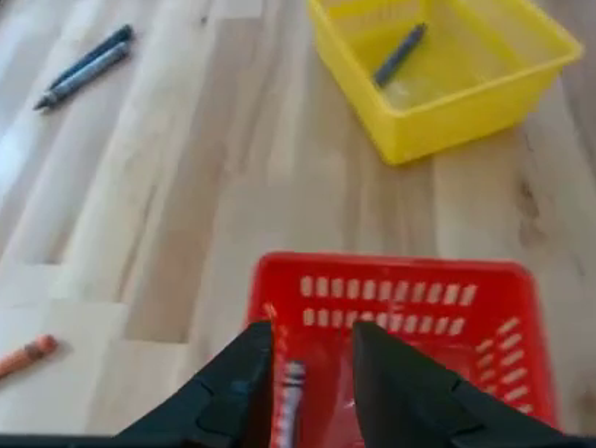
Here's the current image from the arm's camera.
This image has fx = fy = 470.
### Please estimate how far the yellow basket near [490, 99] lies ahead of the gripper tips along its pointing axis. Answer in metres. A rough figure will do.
0.17 metres.

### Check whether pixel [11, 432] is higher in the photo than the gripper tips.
No.

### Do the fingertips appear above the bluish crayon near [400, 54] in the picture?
No.

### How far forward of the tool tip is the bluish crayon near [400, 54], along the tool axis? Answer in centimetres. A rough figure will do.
Close to 27 centimetres.

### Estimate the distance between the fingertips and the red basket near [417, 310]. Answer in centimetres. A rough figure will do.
Around 12 centimetres to the red basket near [417, 310].

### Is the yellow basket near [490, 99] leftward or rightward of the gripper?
Right!

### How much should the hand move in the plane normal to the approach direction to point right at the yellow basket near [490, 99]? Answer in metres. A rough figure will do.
The alignment correction needed for the yellow basket near [490, 99] in the gripper's frame is 0.11 metres right and 0.05 metres up.

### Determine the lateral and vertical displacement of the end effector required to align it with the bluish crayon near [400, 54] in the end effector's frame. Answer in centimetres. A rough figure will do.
It's 8 centimetres right and 8 centimetres up in the gripper's frame.

